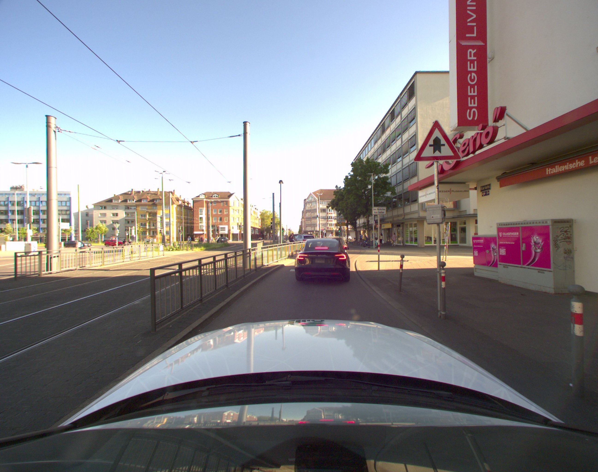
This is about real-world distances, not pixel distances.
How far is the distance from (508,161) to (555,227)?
193 centimetres

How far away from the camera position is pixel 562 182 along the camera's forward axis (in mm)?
5392

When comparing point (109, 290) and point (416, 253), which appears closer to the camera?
point (109, 290)

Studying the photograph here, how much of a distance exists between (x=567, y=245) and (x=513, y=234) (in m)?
1.01

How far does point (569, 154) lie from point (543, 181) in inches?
41.7

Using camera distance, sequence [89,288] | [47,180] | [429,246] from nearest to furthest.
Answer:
[89,288], [47,180], [429,246]

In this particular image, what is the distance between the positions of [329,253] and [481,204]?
18.7 ft

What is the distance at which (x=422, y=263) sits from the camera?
37.4 feet

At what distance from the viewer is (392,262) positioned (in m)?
12.0

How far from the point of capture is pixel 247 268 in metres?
7.89

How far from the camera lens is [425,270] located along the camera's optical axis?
9013 millimetres

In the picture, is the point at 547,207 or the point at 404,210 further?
the point at 404,210

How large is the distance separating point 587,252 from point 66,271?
679 inches

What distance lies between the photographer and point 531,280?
5.65 m

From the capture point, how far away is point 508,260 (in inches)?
245

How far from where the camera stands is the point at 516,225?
5987 millimetres

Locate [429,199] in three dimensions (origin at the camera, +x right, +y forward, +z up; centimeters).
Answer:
(483, 853, 134)

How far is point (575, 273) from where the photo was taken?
5.17 meters

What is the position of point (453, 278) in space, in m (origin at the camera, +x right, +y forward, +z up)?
(4.87, 7.27, -1.39)

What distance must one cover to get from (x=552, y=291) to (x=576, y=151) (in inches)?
123

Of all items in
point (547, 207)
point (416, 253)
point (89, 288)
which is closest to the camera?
point (547, 207)

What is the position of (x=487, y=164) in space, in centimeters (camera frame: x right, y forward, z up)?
(511, 620, 191)

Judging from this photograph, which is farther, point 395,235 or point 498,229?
point 395,235
